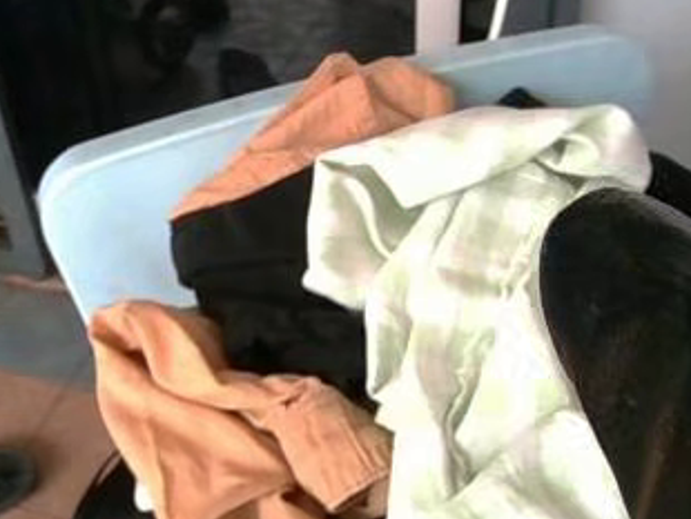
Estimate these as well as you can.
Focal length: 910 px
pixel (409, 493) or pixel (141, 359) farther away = Pixel (141, 359).
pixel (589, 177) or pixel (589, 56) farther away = Pixel (589, 56).
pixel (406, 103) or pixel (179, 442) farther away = Pixel (406, 103).
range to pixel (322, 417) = 0.351 m.
